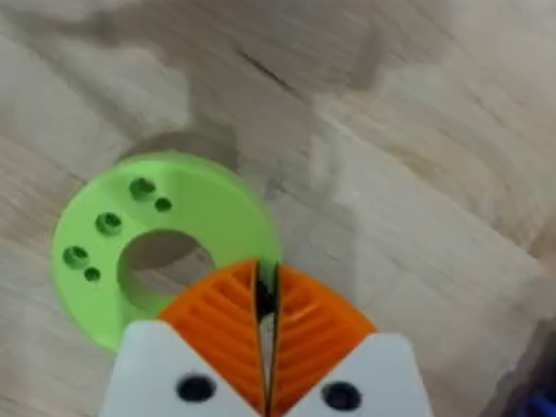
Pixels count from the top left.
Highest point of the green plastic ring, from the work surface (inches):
3.1
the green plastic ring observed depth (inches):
7.2
